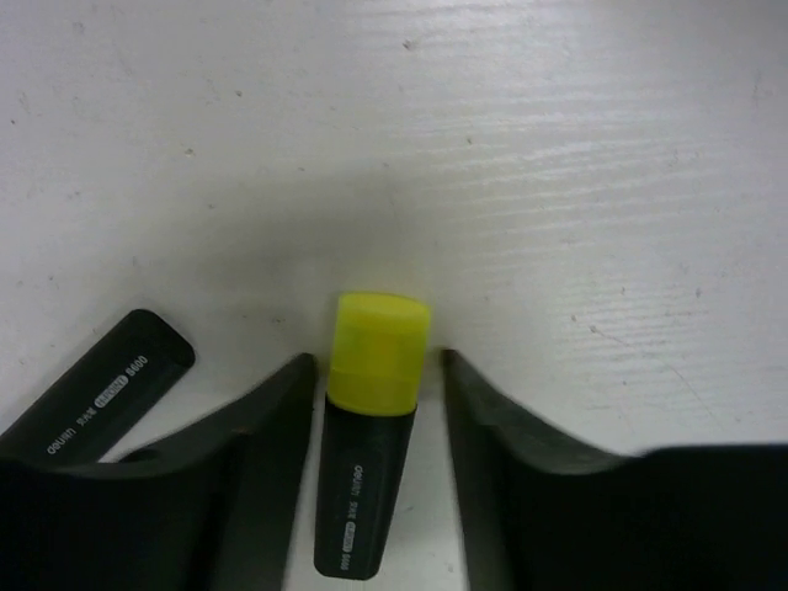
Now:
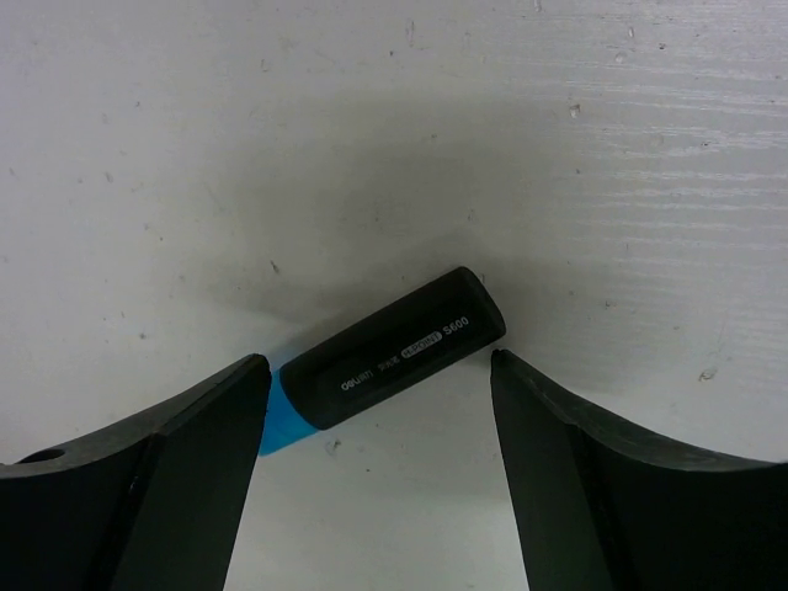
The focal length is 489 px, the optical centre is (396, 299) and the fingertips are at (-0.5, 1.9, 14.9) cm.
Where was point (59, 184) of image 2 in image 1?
out of view
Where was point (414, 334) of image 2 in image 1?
[101, 383]
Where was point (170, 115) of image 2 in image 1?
out of view
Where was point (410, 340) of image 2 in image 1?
[99, 389]
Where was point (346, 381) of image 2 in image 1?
[51, 444]
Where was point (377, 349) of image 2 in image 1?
[72, 406]
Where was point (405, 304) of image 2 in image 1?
[90, 355]
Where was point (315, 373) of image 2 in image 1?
[27, 445]
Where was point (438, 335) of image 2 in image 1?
[124, 378]
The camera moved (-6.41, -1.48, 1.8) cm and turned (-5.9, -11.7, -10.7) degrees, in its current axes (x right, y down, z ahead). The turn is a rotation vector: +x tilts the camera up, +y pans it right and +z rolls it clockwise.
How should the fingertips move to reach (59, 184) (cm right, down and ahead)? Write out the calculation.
In image 1: out of view, so can't triangulate
Depth ≈ 17.3 cm
Right of the camera ≈ -12.1 cm
Down from the camera ≈ -4.1 cm
Offset = (right, down, depth) - fingertips = (-12.1, -4.1, 17.3) - (-0.5, 1.9, 14.9) = (-11.6, -6.0, 2.4) cm
Would closing now pinch that exact spot? no
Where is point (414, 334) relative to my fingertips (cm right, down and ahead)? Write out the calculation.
In image 1: (101, 383)
Lens distortion: small
With the camera's turn undone = (101, 383) rotated by (5.9, 11.7, 10.7) degrees = (220, 285)
Disparity in x = 220 - 414 = -194 px
Pixels from centre = 220 - 396 = -176 px
Depth = (focal length · move right - pixels from centre · move ahead) / disparity = (489 · (-6.41) - (-176) · 1.8) / (-194) = (-3134.49 - (-316.8)) / (-194) = -2817.69 / (-194) = 14.5 cm
Right of the camera = (x - centre x) · depth / focal length = (414 - 396) · 14.5 / 489 = 0.5 cm
Down from the camera = (y - centre y) · depth / focal length = (334 - 299) · 14.5 / 489 = 1.0 cm
Offset = (right, down, depth) - fingertips = (0.5, 1.0, 14.5) - (-0.5, 1.9, 14.9) = (1.0, -0.9, -0.4) cm
Would closing now pinch that exact spot? yes
